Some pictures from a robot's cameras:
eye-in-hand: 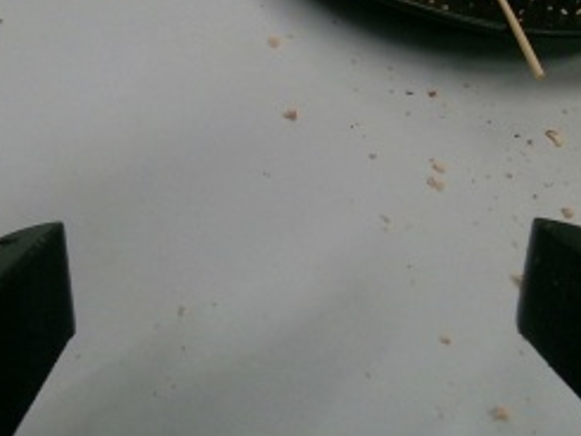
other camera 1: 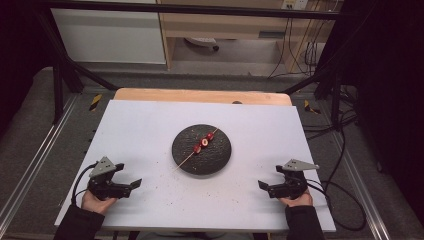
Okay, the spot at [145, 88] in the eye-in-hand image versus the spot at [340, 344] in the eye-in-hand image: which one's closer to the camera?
the spot at [340, 344] in the eye-in-hand image

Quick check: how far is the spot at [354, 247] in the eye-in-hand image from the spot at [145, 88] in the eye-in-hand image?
9.3 cm

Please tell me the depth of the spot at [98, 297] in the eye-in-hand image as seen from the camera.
13.2 cm

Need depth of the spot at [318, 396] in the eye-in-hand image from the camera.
12.7 cm

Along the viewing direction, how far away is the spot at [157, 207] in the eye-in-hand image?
15.2 cm

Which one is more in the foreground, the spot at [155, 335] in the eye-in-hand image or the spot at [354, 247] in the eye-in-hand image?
the spot at [155, 335] in the eye-in-hand image

